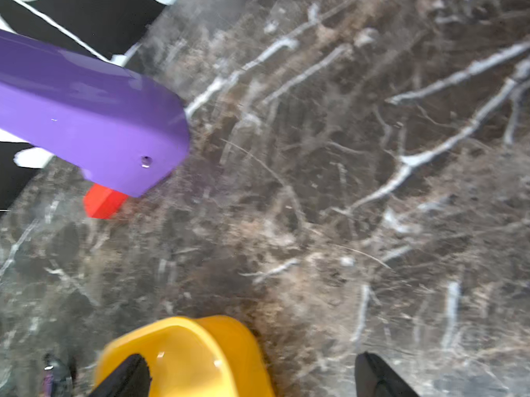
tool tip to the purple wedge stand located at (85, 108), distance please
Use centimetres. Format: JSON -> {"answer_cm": 22.6}
